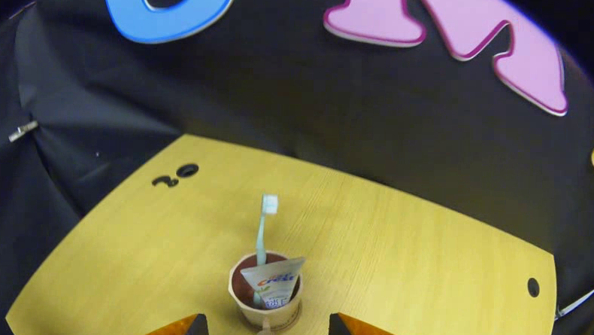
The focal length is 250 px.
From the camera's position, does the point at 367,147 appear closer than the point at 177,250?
No

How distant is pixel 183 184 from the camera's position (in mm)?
488

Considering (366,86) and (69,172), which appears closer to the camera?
(366,86)

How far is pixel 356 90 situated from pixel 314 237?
27.3cm

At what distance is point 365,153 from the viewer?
44.7 centimetres

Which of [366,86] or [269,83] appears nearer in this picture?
[366,86]

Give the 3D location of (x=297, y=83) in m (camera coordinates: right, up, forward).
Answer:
(0.004, 0.157, 0.374)

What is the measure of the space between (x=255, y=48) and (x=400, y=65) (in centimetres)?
21.3

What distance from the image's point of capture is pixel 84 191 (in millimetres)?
596

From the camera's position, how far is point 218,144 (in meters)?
0.627

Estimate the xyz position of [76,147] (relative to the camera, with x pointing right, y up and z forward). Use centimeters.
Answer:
(-67.0, 11.7, 51.9)

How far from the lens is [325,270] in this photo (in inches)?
12.94

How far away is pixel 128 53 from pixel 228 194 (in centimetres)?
44.2

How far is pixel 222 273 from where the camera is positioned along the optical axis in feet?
1.032

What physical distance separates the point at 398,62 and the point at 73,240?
2.302 feet

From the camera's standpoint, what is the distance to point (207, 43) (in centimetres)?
34.7

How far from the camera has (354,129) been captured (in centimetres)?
41.2
